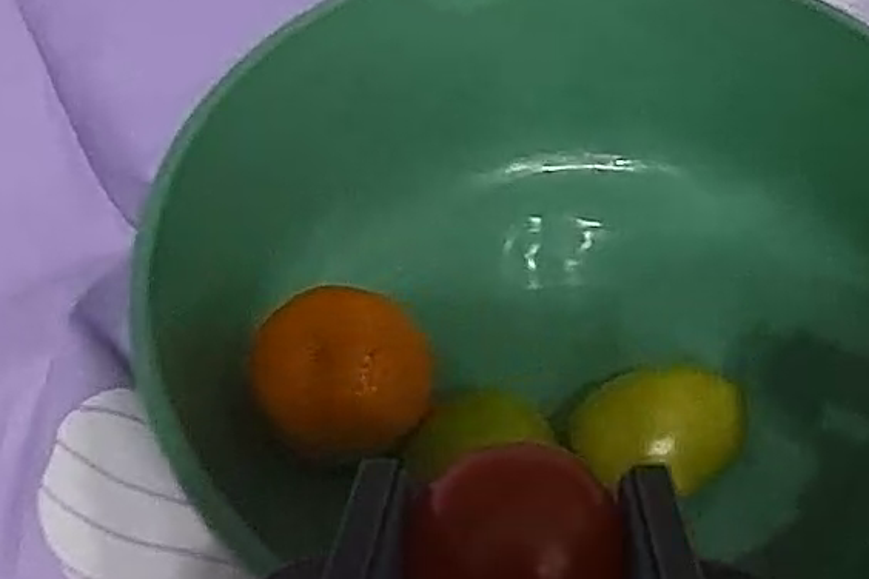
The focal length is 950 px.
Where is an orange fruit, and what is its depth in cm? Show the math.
Position in the image: (339, 356)
Endpoints: (250, 385), (431, 357)
Span in pixels = √((431 - 250)² + (385 - 357)²) = 183 px
True span ≈ 4.3 cm
Distance = focal length × true span / span in pixels = 950 × 4.3 / 183 = 22.3 cm
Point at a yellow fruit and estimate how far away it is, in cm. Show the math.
Position in the image: (681, 419)
Endpoints: (573, 414), (742, 440)
Span in pixels = √((742 - 573)² + (440 - 414)²) = 171 px
True span ≈ 4.1 cm
Distance = focal length × true span / span in pixels = 950 × 4.1 / 171 = 22.8 cm
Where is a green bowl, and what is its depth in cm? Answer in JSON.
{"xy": [597, 162], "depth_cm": 28.7}
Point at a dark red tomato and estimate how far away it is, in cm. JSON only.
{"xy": [510, 544], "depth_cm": 10.3}
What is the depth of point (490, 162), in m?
0.279
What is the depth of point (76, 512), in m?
0.197
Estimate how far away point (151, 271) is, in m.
0.181
